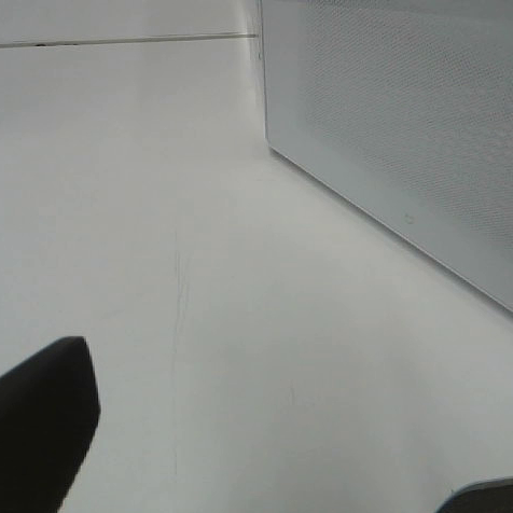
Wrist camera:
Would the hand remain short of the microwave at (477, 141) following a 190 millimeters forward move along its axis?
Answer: Yes.
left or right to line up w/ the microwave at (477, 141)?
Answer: Right.
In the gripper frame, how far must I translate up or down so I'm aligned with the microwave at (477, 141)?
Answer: Up: 5 millimeters.
